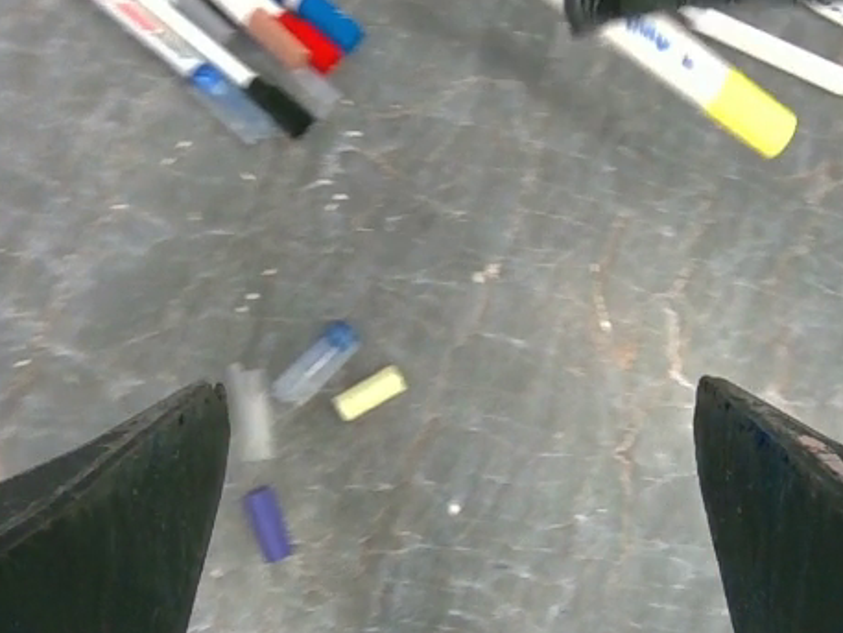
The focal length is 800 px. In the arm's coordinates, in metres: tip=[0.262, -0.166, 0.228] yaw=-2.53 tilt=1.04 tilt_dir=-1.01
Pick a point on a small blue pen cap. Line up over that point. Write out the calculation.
Small blue pen cap: pixel (268, 525)
Where the gripper would land: (421, 413)
Gap right in the picture: about -0.066 m
Gap up in the picture: about -0.047 m
Picture right, in the arm's axes = (cos(yaw), sin(yaw)) = (cos(-2.53), sin(-2.53)) = (-0.819, -0.574)
Picture up, in the arm's axes = (-sin(yaw), cos(yaw)) = (0.574, -0.819)
Move = gap right * picture right + gap up * picture up = -0.066 * (-0.819, -0.574) + (-0.047) * (0.574, -0.819) = (0.027, 0.076) m
New position = tip + move = (0.262, -0.166) + (0.027, 0.076) = (0.289, -0.090) m
Length of the move = sqrt(0.027^2 + 0.076^2) = 0.081 m
Lined up before the move (within 0.02 m)? 0.081 >= 0.02, so no
